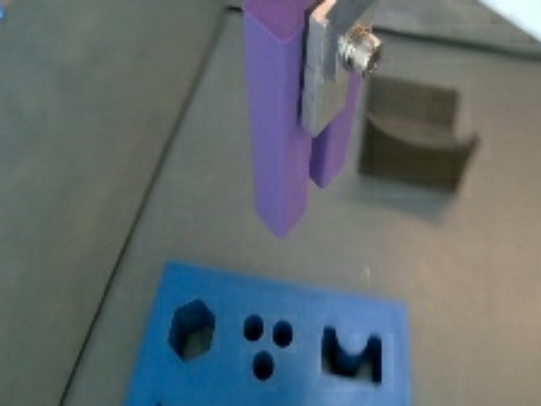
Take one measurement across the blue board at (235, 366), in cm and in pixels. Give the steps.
Physical size ≈ 22.8 cm
Endpoints: (136, 366), (406, 366)
Apparent size = 406 - 136 = 270 px
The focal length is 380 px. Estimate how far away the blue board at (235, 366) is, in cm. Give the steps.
Depth = focal length * physical size / apparent size = 380 * 22.8 / 270 = 32.1 cm
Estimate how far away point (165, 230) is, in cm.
44.6
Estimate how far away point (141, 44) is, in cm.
50.4
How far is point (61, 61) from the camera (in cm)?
42.3
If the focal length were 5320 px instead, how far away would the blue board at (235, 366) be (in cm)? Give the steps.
Depth = focal length * physical size / apparent size = 5320 * 22.8 / 270 = 449.2 cm
